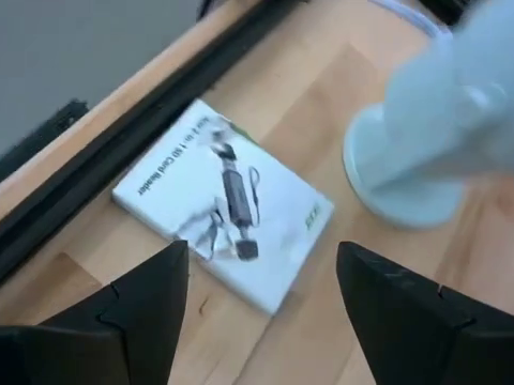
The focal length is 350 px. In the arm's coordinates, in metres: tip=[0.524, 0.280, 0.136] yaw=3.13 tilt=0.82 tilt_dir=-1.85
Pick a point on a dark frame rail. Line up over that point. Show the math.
Dark frame rail: at (48, 203)
Spot straight below the gripper: (203, 301)
Error right in the image ≈ -0.087 m
Error up in the image ≈ 0.044 m
Image right, in the arm's axes = (cos(yaw), sin(yaw)) = (cos(3.13), sin(3.13)) = (-1.000, 0.012)
Image up, in the arm's axes = (-sin(yaw), cos(yaw)) = (-0.012, -1.000)
Move = error right · image right + error up · image up = -0.087 · (-1.000, 0.012) + 0.044 · (-0.012, -1.000) = (0.086, -0.045) m
Goal = tip + move = (0.524, 0.280) + (0.086, -0.045) = (0.610, 0.235) m
Distance to move = √(0.086² + (-0.045)²) = 0.097 m
Already lined up (within 0.02 m)? 0.097 ≥ 0.02, so no
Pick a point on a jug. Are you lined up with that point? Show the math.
Jug: at (467, 118)
Spot straight below the gripper: (203, 301)
Error right in the image ≈ 0.102 m
Error up in the image ≈ 0.071 m
Image right, in the arm's axes = (cos(yaw), sin(yaw)) = (cos(3.13), sin(3.13)) = (-1.000, 0.012)
Image up, in the arm's axes = (-sin(yaw), cos(yaw)) = (-0.012, -1.000)
Move = error right · image right + error up · image up = 0.102 · (-1.000, 0.012) + 0.071 · (-0.012, -1.000) = (-0.103, -0.070) m
Goal = tip + move = (0.524, 0.280) + (-0.103, -0.070) = (0.421, 0.210) m
Distance to move = √((-0.103)² + (-0.070)²) = 0.125 m
Lined up (within 0.02 m)? 0.125 ≥ 0.02, so no
